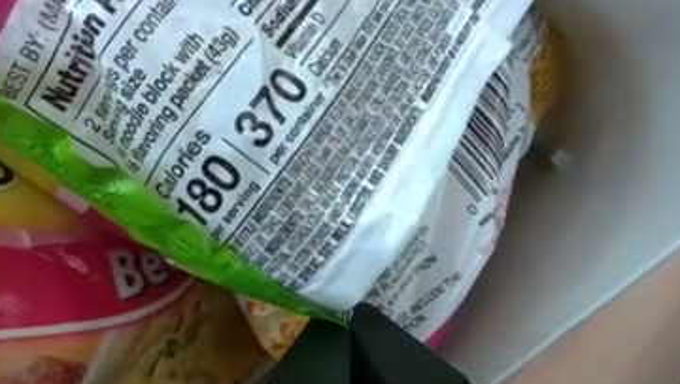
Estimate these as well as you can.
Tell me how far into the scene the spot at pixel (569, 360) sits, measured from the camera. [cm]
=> 19.6 cm
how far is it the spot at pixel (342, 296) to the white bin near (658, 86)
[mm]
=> 78 mm
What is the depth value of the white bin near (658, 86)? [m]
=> 0.125 m
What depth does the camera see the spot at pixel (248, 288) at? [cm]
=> 8.8 cm
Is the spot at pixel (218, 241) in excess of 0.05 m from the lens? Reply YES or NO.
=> YES
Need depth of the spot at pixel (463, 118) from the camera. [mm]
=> 102 mm
